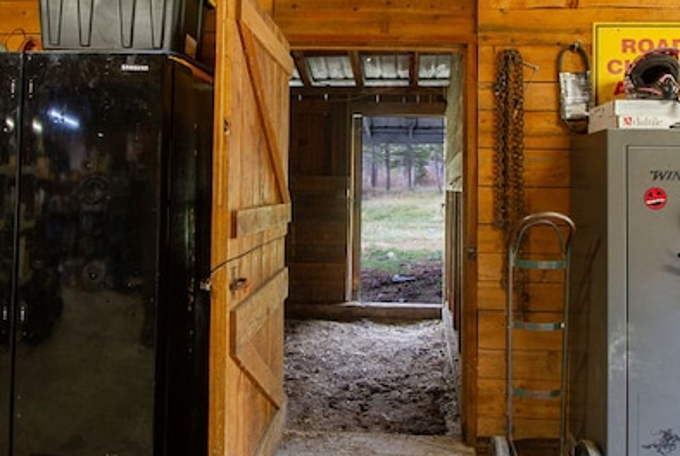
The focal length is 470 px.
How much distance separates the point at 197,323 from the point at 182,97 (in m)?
0.99

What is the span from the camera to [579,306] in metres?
2.30

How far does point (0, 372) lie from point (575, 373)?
8.36 feet

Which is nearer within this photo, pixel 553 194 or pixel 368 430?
pixel 553 194

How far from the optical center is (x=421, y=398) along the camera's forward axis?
349 centimetres

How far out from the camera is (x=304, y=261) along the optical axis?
581 centimetres

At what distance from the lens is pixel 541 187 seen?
2.44 metres

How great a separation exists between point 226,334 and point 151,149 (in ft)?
2.52

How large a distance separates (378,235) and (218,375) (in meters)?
8.56

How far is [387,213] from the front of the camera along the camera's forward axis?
11102 mm

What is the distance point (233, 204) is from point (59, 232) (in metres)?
0.74

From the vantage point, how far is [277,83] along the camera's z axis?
2335 millimetres

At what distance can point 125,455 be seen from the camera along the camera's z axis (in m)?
2.00

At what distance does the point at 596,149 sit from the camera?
6.57ft

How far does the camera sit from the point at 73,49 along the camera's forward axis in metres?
1.92

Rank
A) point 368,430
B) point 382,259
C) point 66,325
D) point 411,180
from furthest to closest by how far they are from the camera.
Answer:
1. point 411,180
2. point 382,259
3. point 368,430
4. point 66,325

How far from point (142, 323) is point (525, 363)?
1.89 meters

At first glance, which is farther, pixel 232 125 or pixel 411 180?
pixel 411 180

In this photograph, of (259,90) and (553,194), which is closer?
(259,90)

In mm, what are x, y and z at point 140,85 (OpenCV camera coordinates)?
(-765, -564, 1848)

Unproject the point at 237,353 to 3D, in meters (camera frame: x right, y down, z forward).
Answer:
(-0.37, 0.45, 1.86)

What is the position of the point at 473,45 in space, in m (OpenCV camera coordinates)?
(0.75, -1.03, 2.46)

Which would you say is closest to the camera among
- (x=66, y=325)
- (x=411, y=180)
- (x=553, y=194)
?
(x=66, y=325)
